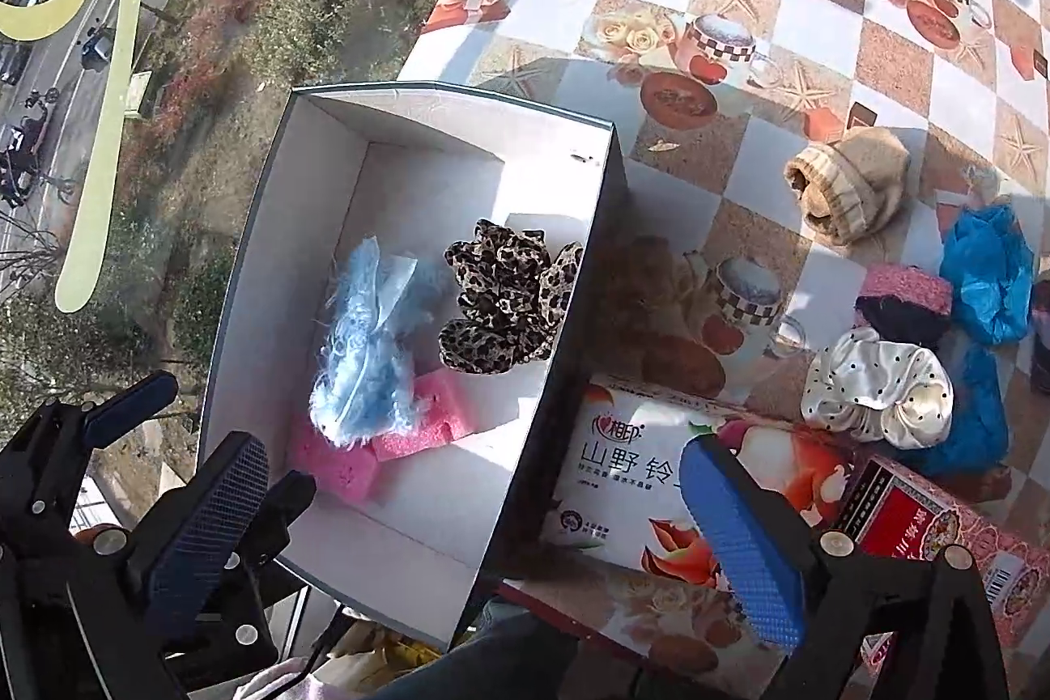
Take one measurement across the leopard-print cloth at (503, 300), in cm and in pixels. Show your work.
Actual span ≈ 8.5 cm
Edge pixels: (489, 373), (517, 232)
Span in pixels = √((517 - 489)² + (373 - 232)²) = 144 px
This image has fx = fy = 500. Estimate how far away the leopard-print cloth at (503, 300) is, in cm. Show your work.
Distance from the camera = focal length · actual span / span in pixels = 500 · 8.5 / 144 = 29.5 cm
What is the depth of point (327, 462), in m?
0.34
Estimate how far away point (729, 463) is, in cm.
9.3
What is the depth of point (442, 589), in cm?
27.7
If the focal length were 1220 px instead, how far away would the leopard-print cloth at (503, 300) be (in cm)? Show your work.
Distance from the camera = focal length · actual span / span in pixels = 1220 · 8.5 / 144 = 72.0 cm
